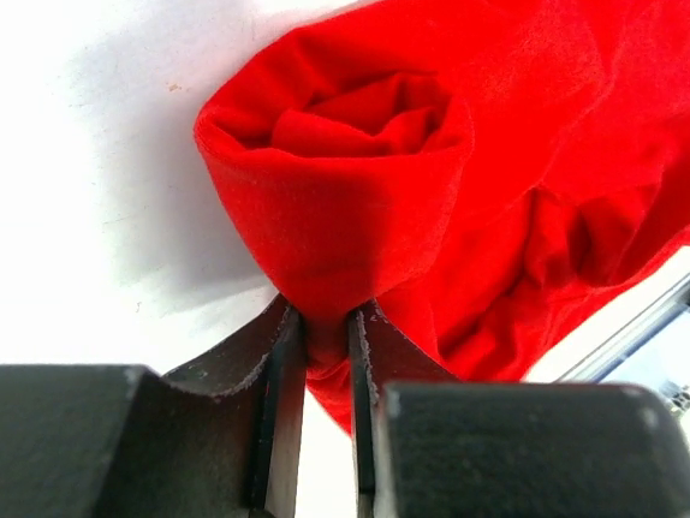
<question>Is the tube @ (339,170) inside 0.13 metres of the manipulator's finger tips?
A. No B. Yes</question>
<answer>B. Yes</answer>
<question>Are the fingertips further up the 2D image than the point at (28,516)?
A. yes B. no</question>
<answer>A. yes</answer>
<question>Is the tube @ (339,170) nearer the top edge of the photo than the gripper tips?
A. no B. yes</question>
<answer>B. yes</answer>
